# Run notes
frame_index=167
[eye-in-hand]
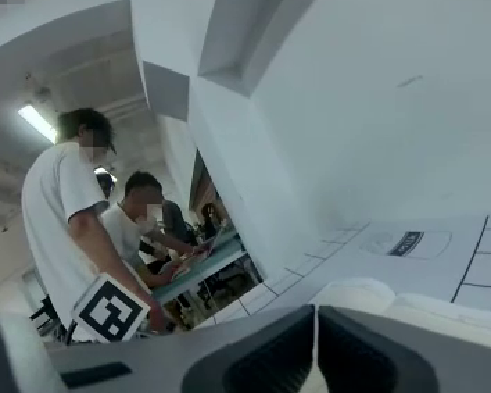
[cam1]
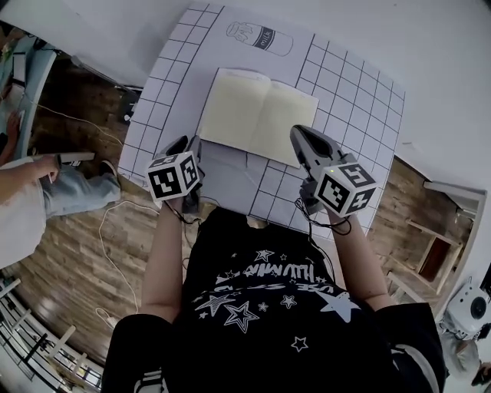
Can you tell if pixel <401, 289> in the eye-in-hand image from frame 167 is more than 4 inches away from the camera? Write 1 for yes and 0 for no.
1

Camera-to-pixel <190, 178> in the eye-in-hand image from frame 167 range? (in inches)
96.8

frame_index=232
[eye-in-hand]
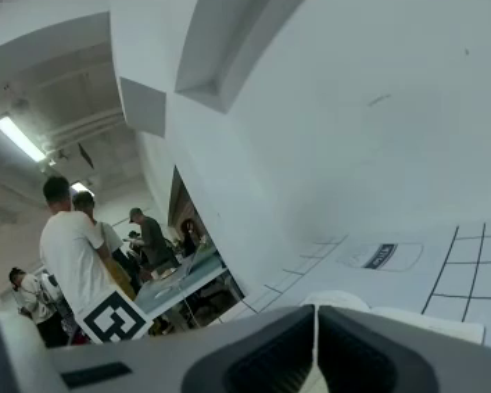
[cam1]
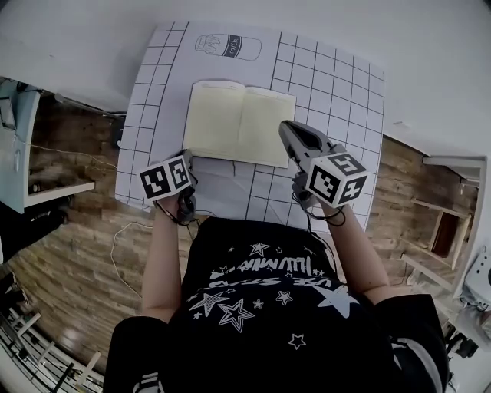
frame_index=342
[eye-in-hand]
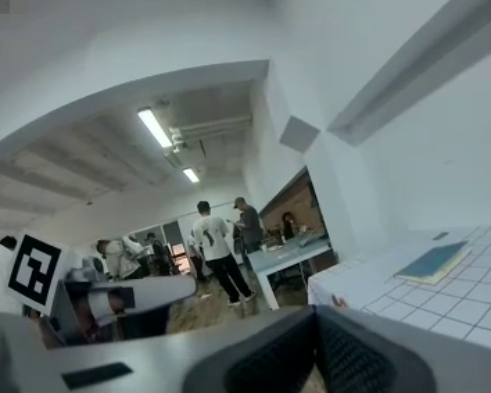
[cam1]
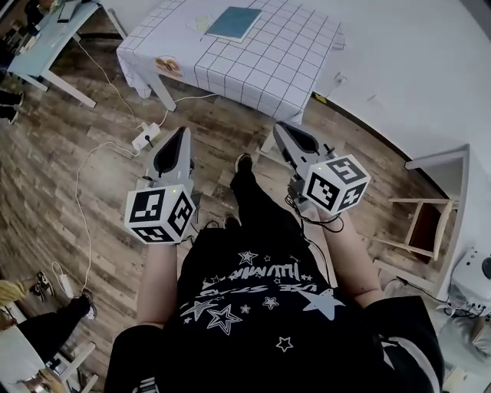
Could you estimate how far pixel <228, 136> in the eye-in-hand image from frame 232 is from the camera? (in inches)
33.6

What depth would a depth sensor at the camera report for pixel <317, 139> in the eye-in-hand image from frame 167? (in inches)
22.6

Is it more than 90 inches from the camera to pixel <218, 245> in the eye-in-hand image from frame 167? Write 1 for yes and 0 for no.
0

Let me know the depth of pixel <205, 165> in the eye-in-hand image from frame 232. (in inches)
31.9

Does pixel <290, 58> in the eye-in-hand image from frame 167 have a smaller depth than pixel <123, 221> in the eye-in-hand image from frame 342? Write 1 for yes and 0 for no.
1

